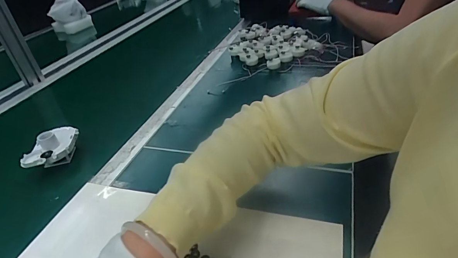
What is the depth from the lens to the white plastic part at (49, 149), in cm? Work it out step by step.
Opposite edges: (20, 159), (76, 147)
Physical size across the view ≈ 10.0 cm
Size in pixels = √((76 - 20)² + (159 - 147)²) = 57 px
Focal length ≈ 300 px
Depth = focal length × physical size / size in pixels = 300 × 10.0 / 57 = 52.6 cm
